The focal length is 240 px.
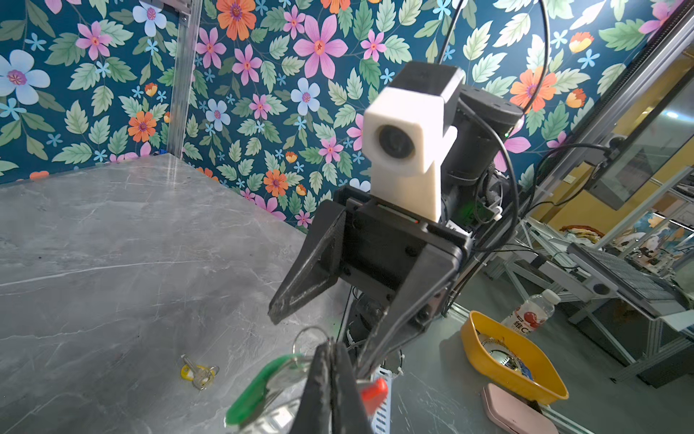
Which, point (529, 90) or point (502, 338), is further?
point (502, 338)

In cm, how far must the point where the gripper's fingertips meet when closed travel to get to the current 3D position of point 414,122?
10.0

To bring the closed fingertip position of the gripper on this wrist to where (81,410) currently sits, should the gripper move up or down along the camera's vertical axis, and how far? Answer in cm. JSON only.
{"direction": "down", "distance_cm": 16.4}

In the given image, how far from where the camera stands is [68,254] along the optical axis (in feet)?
1.38

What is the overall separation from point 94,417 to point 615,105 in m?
0.99

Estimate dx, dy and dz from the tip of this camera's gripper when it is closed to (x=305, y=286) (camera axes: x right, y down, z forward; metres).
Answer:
(-0.018, -0.008, 0.072)

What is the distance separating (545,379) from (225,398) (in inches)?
30.79

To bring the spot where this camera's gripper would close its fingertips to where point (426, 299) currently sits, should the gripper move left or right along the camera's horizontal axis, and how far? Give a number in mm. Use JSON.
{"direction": "right", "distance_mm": 53}

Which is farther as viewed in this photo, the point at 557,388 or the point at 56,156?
the point at 557,388

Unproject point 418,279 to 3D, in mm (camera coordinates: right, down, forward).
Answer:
(50, 33, 142)

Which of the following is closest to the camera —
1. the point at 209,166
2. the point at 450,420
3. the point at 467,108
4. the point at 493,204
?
the point at 467,108

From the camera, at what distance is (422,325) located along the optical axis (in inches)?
5.98

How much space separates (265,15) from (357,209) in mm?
690

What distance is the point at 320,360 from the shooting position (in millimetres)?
82

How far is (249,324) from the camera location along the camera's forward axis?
1.523ft

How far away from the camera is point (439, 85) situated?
0.11 meters

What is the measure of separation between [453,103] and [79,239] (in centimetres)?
63.0

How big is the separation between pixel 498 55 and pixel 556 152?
0.25m

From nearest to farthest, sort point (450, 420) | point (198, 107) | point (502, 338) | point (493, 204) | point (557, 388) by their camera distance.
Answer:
point (493, 204), point (450, 420), point (557, 388), point (502, 338), point (198, 107)

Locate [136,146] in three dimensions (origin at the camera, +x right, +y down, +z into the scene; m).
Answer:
(-0.579, -0.203, 0.717)

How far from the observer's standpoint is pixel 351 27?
0.59m

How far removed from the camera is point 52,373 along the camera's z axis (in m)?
0.30

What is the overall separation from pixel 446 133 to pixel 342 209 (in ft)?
0.26

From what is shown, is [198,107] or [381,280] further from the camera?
[198,107]

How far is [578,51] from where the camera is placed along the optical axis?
1.645 ft

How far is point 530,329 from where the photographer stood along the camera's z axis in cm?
72.1

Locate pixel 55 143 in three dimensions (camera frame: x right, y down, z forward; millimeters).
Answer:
(-613, -158, 535)
